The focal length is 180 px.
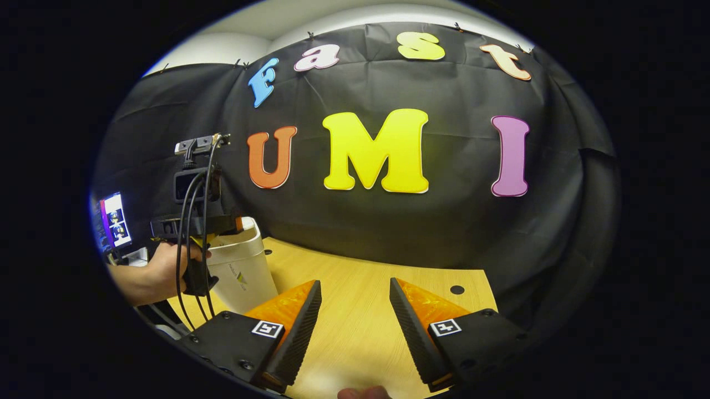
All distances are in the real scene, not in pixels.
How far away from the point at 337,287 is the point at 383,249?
23.4 cm

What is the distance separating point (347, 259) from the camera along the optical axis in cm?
72.7

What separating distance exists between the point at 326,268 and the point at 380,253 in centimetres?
22.0

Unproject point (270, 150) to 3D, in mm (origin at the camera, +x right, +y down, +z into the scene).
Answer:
(-365, -266, 660)

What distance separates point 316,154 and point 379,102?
305 millimetres

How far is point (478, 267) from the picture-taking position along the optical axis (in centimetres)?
54.9

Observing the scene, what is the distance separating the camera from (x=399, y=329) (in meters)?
0.353

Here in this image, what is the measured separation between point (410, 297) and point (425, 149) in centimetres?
48.7

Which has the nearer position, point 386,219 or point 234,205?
point 386,219

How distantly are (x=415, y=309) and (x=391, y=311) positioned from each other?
438mm

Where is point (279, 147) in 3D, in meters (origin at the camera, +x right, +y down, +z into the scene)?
(-0.313, -0.272, 0.646)

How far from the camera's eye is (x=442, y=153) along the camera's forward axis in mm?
467

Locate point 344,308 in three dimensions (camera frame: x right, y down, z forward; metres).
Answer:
(-0.036, 0.346, 0.447)

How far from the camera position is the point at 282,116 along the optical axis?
0.614 m

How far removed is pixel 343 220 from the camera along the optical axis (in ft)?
2.128

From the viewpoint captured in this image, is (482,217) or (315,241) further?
(315,241)

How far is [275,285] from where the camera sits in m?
0.524

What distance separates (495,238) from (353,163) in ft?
1.928

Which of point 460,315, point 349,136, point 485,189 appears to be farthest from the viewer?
point 349,136

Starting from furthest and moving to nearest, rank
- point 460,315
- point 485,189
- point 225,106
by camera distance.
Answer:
point 225,106 → point 485,189 → point 460,315

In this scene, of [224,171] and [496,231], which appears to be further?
[224,171]

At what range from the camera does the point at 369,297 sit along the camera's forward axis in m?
0.496

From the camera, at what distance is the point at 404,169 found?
51.9 cm
